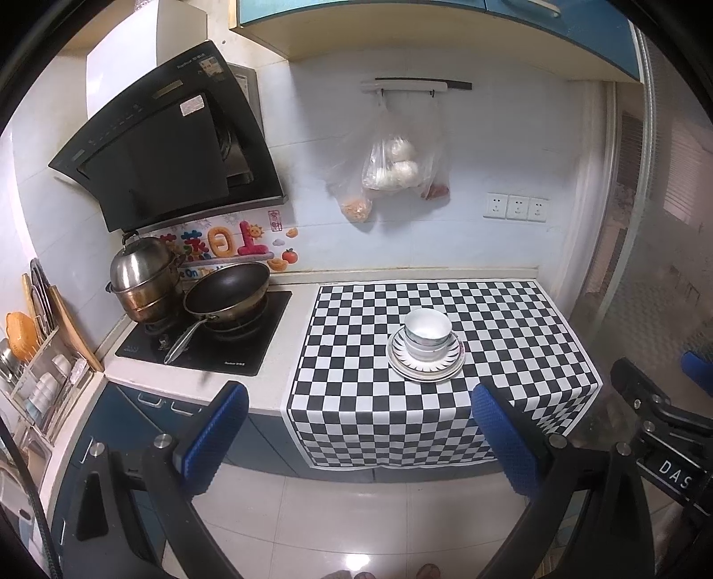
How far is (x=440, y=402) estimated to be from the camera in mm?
577

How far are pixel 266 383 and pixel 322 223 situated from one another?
0.547 metres

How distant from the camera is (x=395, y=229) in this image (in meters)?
0.893

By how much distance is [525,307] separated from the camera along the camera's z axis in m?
0.811

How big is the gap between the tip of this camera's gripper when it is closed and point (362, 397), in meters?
0.513

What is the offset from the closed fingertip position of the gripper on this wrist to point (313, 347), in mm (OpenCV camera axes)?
(-121, 88, 623)

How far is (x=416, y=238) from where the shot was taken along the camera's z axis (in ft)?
2.980

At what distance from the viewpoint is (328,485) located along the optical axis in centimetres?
105.7

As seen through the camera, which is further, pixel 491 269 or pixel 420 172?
pixel 491 269

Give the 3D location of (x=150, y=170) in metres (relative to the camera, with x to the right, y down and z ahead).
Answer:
(-0.625, -0.402, 0.575)

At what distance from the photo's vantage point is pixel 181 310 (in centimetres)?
90.7

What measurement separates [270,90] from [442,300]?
0.885 m

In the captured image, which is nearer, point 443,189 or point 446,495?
point 443,189

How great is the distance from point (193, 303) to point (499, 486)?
4.863 feet

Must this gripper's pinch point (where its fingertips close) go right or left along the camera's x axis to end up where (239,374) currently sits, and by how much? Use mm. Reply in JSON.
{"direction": "left", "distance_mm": 324}

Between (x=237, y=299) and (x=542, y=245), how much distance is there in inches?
45.09

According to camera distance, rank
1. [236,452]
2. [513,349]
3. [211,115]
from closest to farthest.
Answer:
[211,115] < [513,349] < [236,452]

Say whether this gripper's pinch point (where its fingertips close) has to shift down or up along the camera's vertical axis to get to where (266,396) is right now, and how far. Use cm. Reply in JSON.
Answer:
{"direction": "down", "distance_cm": 19.8}

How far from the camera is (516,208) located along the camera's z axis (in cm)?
79.3

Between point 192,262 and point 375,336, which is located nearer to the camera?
point 375,336

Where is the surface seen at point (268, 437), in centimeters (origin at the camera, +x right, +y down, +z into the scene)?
(-26.5, 40.0, 71.6)

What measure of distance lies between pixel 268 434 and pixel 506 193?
106.7cm

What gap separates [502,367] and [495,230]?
0.494m

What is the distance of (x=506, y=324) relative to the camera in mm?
763

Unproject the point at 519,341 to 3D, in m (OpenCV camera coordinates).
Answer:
(0.476, 0.112, 0.697)

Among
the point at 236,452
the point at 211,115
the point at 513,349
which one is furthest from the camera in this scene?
the point at 236,452

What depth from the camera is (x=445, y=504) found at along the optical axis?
0.927 metres
